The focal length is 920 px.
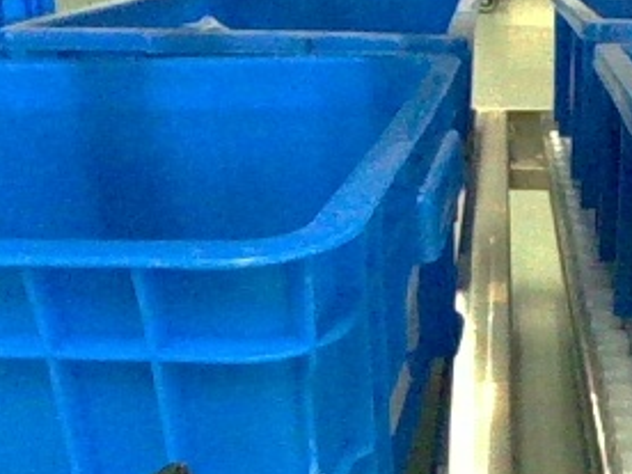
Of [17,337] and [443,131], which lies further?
[443,131]

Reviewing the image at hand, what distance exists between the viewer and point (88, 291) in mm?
248

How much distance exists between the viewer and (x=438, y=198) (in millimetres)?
362

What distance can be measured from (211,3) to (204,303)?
959 millimetres

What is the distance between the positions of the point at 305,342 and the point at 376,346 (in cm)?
5.9

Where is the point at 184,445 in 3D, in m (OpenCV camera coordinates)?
(-0.035, 0.058, 0.262)

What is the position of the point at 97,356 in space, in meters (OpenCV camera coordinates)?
(-0.055, 0.031, 0.251)

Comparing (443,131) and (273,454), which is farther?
(443,131)

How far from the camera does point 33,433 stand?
271 mm

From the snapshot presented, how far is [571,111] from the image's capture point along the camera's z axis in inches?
31.96

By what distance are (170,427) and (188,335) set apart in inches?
1.05

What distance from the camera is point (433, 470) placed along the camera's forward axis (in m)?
0.453

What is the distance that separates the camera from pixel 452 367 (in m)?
0.541

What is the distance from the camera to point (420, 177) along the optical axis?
1.198ft

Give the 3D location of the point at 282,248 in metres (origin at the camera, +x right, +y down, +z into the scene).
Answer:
(-0.008, 0.003, 0.236)

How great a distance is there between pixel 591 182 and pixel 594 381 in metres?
0.243

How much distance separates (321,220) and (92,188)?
0.384m

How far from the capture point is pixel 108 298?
248 millimetres

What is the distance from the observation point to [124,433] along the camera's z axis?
265 mm

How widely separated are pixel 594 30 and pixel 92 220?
15.06 inches
